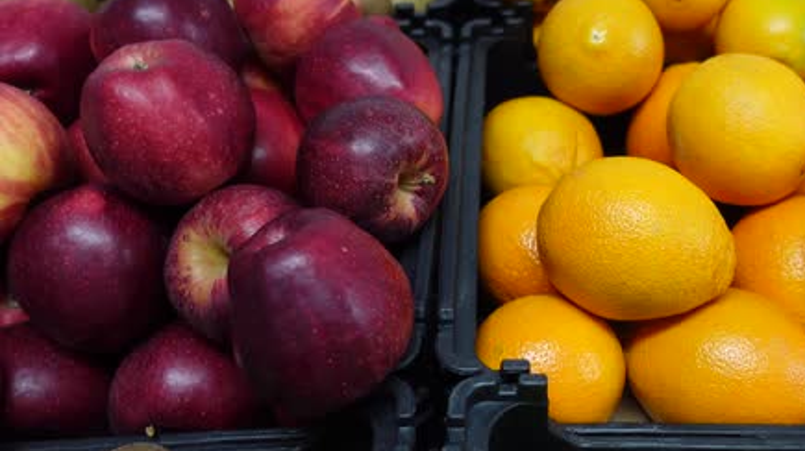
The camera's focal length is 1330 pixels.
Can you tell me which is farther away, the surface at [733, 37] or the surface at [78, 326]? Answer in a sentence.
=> Of the surface at [733, 37] and the surface at [78, 326], the one farther from the camera is the surface at [733, 37].
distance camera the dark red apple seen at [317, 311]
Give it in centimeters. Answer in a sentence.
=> The dark red apple seen at [317, 311] lies at roughly 52.1 cm from the camera.
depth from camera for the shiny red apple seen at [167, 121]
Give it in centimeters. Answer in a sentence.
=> The camera sees the shiny red apple seen at [167, 121] at a depth of 56.3 cm.
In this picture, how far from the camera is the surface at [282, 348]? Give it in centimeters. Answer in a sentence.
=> From the look of it, the surface at [282, 348] is 52.1 cm from the camera.
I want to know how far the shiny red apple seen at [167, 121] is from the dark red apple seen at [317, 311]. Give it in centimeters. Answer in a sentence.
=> The actual distance between the shiny red apple seen at [167, 121] and the dark red apple seen at [317, 311] is close to 11.3 cm.
